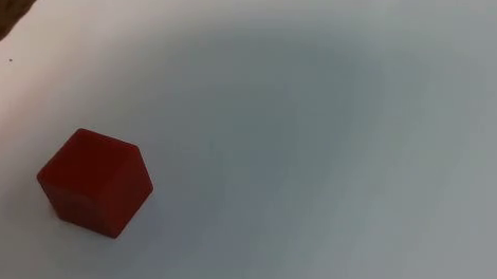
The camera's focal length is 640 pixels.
> Does the cube measure less than 5 centimetres from side to side? True or false?
False
> Depth of the cube from the viewer? Round it. Write numbers in words.
Forty-three centimetres
